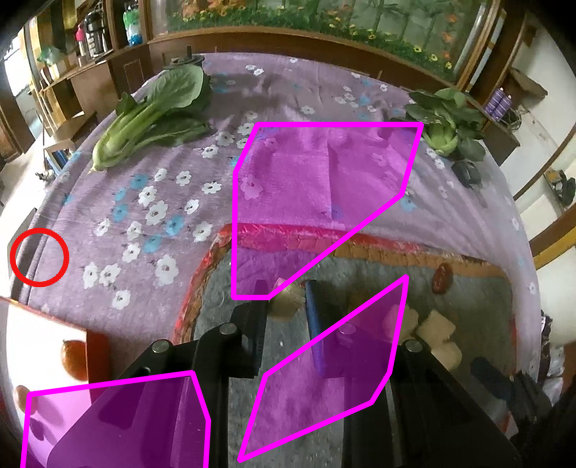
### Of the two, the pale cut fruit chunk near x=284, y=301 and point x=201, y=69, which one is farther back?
Point x=201, y=69.

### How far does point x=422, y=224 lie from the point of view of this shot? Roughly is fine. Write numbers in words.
Twenty-two centimetres.

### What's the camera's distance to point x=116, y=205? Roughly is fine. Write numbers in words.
Nineteen centimetres.

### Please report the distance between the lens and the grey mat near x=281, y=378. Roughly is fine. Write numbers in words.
Thirteen centimetres.

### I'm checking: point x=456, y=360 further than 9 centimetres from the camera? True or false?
True.

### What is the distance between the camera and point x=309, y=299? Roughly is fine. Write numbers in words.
Ten centimetres.

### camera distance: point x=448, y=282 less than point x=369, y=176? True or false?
True.

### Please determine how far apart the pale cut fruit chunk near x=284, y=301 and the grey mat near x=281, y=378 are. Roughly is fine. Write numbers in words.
Seven centimetres.

